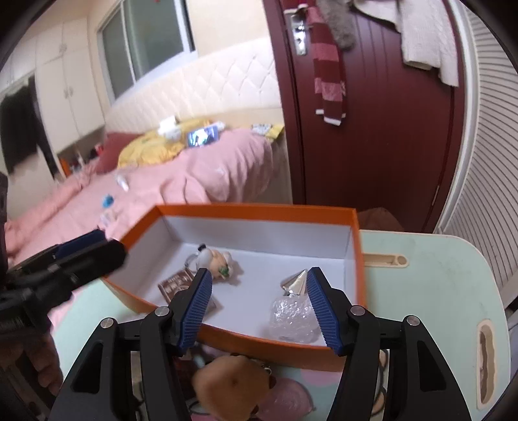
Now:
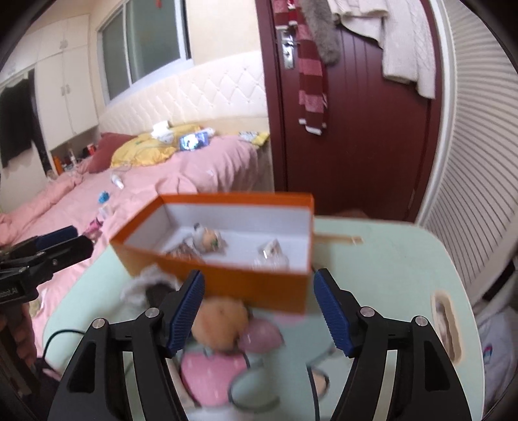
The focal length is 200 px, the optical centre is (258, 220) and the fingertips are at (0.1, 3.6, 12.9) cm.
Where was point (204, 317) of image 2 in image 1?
[214, 389]
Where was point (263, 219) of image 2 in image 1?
[290, 238]
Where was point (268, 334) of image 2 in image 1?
[294, 401]
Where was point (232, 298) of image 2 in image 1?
[249, 356]
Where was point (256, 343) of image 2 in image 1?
[279, 412]
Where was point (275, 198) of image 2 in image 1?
[305, 211]
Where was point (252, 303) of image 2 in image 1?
[274, 361]
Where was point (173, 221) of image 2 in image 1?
[174, 236]
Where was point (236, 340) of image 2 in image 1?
[255, 412]
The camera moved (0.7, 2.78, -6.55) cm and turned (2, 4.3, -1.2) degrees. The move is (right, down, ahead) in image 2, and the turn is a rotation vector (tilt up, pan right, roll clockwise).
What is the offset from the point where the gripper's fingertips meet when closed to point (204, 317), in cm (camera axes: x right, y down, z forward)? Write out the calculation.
Match in image 1: (214, 389)
Lens distortion: too large to triangulate
Estimated depth ≈ 15.5 cm
Right of the camera ≈ -4.7 cm
Down from the camera ≈ 8.5 cm
From the fingertips = (right, down, depth) - fingertips = (-4.7, 8.5, 15.5) - (0.1, 3.6, 12.9) = (-4.8, 4.9, 2.6) cm
Between the fingers? no
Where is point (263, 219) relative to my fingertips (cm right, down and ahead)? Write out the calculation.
Match in image 1: (290, 238)
Lens distortion: small
Without the rotation = (290, 238) rotated by (-2, -4.3, 1.2) degrees = (274, 245)
Parallax in y = 245 - 219 = 26 px
Pixels from centre = 245 - 220 = 25 px
Depth = (focal length · move down - pixels from centre · move ahead) / parallax = (200 · 2.78 - 25 · (-6.55)) / 26 = (556 - (-163.75)) / 26 = 719.75 / 26 = 27.7 cm
Right of the camera = (x - centre x) · depth / focal length = (263 - 258) · 27.7 / 200 = 0.7 cm
Down from the camera = (y - centre y) · depth / focal length = (219 - 220) · 27.7 / 200 = -0.1 cm
From the fingertips = (right, down, depth) - fingertips = (0.7, -0.1, 27.7) - (0.1, 3.6, 12.9) = (0.6, -3.7, 14.8) cm
Between the fingers? no
